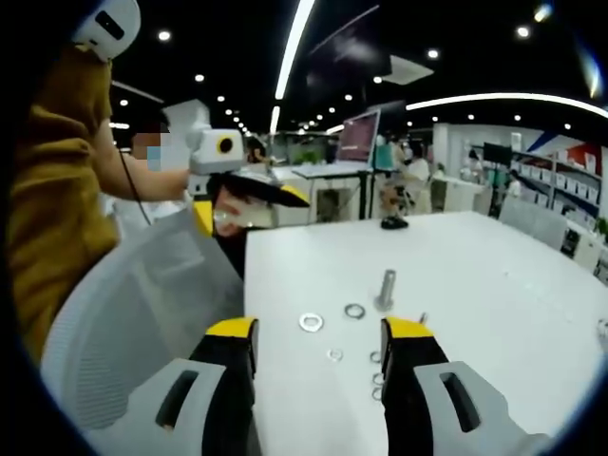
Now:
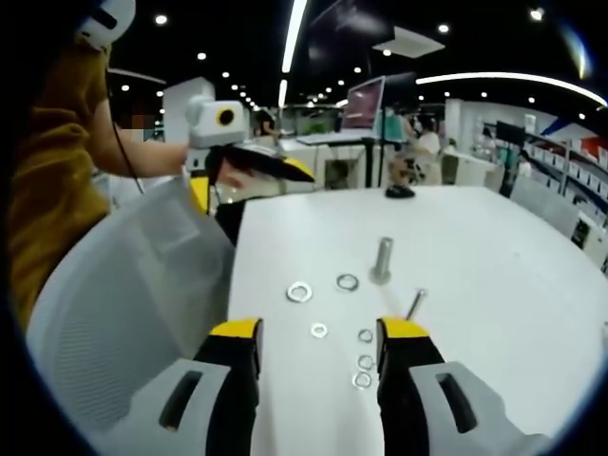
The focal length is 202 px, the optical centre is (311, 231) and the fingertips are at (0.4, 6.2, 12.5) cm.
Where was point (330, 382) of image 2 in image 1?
[349, 398]
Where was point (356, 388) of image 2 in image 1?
[374, 402]
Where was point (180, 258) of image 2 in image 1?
[186, 285]
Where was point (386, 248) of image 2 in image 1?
[389, 279]
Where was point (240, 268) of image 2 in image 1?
[251, 299]
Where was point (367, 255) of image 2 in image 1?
[370, 285]
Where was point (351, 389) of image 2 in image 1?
[369, 403]
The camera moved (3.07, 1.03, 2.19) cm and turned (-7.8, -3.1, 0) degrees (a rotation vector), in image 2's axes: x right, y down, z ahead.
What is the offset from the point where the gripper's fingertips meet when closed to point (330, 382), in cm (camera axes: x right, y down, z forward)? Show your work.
Match in image 1: (349, 398)
Lens distortion: too large to triangulate
Depth by eye ≈ 15.0 cm
Right of the camera ≈ 1.8 cm
Down from the camera ≈ 14.2 cm
Offset = (right, down, depth) − fingertips = (1.8, 14.2, 15.0) − (0.4, 6.2, 12.5) = (1.4, 8.0, 2.5) cm
Would the fingertips close on that exact spot? no
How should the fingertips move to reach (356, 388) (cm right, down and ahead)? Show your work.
Match in image 1: (374, 402)
Lens distortion: too large to triangulate
Depth by eye ≈ 14.2 cm
Right of the camera ≈ 4.2 cm
Down from the camera ≈ 14.6 cm
Offset = (right, down, depth) − fingertips = (4.2, 14.6, 14.2) − (0.4, 6.2, 12.5) = (3.8, 8.4, 1.7) cm
Would the fingertips close on that exact spot? no
